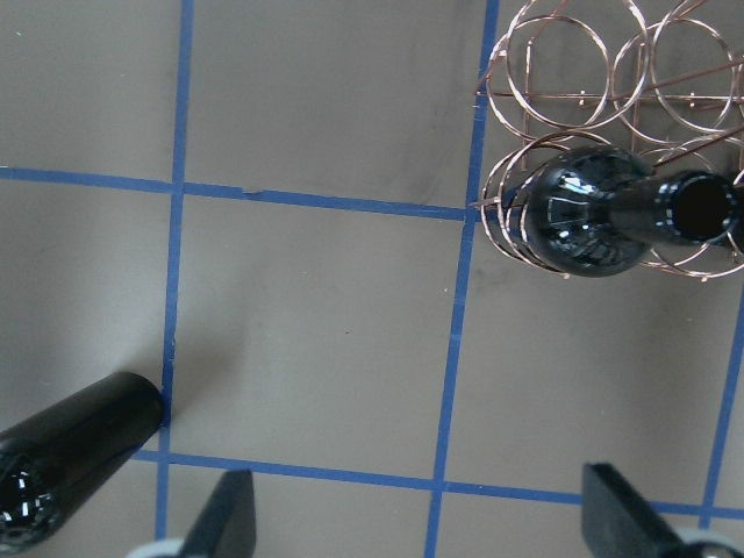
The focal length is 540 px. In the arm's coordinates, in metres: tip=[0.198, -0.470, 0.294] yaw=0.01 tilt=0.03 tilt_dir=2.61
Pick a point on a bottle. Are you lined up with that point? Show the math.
Bottle: at (58, 456)
Where the gripper would land: (400, 321)
Gap right in the image ≈ -0.216 m
Gap up in the image ≈ -0.060 m
Image right, in the arm's axes = (cos(yaw), sin(yaw)) = (cos(0.01), sin(0.01)) = (1.000, 0.010)
Image up, in the arm's axes = (-sin(yaw), cos(yaw)) = (-0.010, 1.000)
Move = gap right × image right + gap up × image up = -0.216 × (1.000, 0.010) + (-0.060) × (-0.010, 1.000) = (-0.215, -0.062) m
Target = tip + move = (0.198, -0.470) + (-0.215, -0.062) = (-0.017, -0.532) m
Distance to move = √((-0.215)² + (-0.062)²) = 0.224 m
Lined up (within 0.02 m)? 0.224 ≥ 0.02, so no
